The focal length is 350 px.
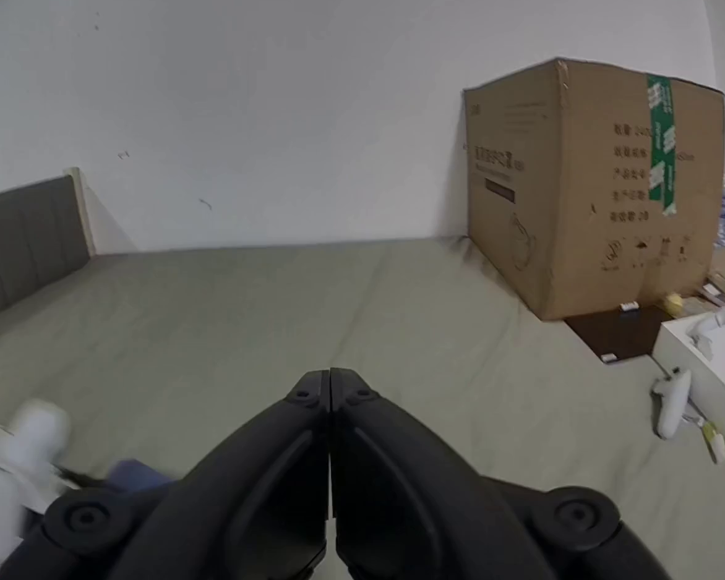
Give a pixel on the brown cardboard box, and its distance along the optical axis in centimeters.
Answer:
[593, 191], 54.8 centimeters

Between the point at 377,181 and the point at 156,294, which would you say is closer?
the point at 156,294

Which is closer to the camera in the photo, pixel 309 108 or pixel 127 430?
pixel 127 430

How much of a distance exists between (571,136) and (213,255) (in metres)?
1.089

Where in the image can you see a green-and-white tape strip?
(660, 147)

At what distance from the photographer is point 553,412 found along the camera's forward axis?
0.442 m

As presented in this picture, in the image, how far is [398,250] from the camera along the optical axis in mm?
1083

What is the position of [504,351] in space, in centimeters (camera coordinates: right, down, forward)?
(24.7, 11.3, 58.4)

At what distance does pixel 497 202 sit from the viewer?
87.5 cm

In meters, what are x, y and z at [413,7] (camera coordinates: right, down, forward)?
(0.190, -0.882, 0.864)

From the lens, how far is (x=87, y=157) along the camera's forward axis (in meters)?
1.043

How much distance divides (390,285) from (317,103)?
63.6cm

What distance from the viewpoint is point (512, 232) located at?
793 millimetres

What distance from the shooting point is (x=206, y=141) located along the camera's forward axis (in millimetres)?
1048

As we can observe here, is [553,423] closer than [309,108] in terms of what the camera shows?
Yes

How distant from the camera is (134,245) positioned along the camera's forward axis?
120.8cm

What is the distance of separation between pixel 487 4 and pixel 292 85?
0.727 meters

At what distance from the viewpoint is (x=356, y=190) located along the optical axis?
3.721 feet

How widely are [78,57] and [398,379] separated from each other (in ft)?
5.232
